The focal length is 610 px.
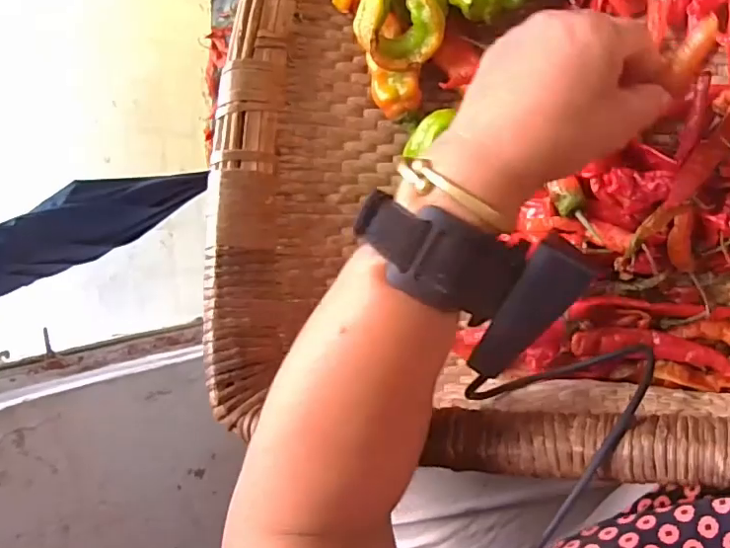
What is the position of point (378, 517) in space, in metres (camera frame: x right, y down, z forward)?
(0.002, 0.107, 0.256)

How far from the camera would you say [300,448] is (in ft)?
0.79

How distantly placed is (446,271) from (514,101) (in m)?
0.08

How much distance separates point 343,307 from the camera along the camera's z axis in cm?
25.2

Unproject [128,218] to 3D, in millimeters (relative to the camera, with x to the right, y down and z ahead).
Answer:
(-309, -74, 738)

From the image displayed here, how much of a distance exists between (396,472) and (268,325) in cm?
13.9

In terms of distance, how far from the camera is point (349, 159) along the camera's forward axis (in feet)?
1.31

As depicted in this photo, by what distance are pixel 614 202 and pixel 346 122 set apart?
0.609ft

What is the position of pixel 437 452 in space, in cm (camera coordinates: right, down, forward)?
(3.4, 9.0, 29.8)

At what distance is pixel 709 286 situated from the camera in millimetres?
323

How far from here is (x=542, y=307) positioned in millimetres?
259

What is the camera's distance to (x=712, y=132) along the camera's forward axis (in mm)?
291

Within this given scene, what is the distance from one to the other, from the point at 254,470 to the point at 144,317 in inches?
25.35

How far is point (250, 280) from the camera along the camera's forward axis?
365 mm

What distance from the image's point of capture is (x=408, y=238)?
0.24 meters

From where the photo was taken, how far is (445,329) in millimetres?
256
